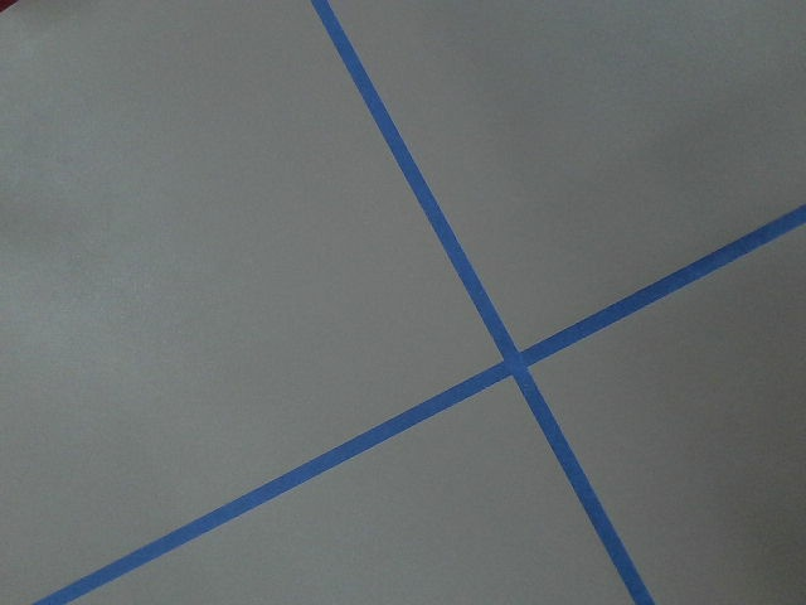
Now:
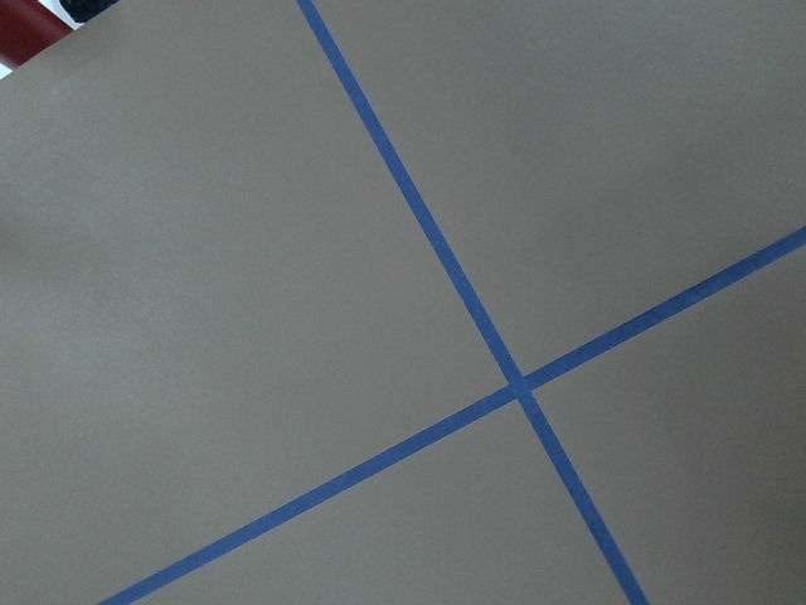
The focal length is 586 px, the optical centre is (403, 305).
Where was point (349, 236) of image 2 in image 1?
[339, 203]
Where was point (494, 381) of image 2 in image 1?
[488, 357]
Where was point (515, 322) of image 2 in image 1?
[512, 295]
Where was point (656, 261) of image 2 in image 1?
[660, 234]
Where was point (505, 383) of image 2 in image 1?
[500, 359]
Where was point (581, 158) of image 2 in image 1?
[583, 124]
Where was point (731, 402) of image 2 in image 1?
[733, 381]
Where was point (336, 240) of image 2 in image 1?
[325, 207]
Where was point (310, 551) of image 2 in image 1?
[294, 531]
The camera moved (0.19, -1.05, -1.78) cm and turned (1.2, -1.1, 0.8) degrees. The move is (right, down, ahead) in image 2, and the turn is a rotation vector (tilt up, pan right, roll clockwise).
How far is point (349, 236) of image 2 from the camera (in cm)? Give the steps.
In image 1: (339, 203)
Lens distortion: small
Corrected for the turn = (339, 203) rotated by (-1.2, 1.1, -0.8) degrees = (349, 217)
Shift in y = 217 - 236 = -19 px
Pixels from centre = 217 - 305 = -88 px
Depth = (focal length * move down - pixels from centre * move ahead) / shift = (586 * (-1.05) - (-88) * (-1.78)) / (-19) = (-615.3 - 156.64) / (-19) = -771.94 / (-19) = 40.6 cm
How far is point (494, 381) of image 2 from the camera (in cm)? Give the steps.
In image 1: (488, 357)
Lens distortion: small
Corrected for the turn = (488, 357) rotated by (-1.2, 1.1, -0.8) degrees = (501, 368)
Shift in y = 368 - 381 = -13 px
Pixels from centre = 368 - 305 = 63 px
Depth = (focal length * move down - pixels from centre * move ahead) / shift = (586 * (-1.05) - 63 * (-1.78)) / (-13) = (-615.3 - (-112.14)) / (-13) = -503.16 / (-13) = 38.7 cm
